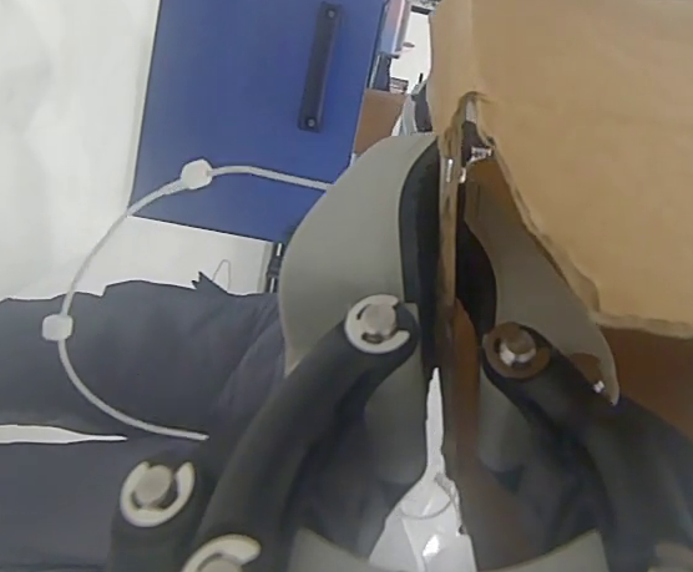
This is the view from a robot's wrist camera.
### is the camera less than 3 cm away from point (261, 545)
No

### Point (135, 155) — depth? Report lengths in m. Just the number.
0.584

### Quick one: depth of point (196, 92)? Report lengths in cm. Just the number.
66.2

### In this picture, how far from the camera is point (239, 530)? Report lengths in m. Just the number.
0.072

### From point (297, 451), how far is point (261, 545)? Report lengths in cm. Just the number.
1.2

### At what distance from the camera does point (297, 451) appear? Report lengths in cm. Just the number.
8.0

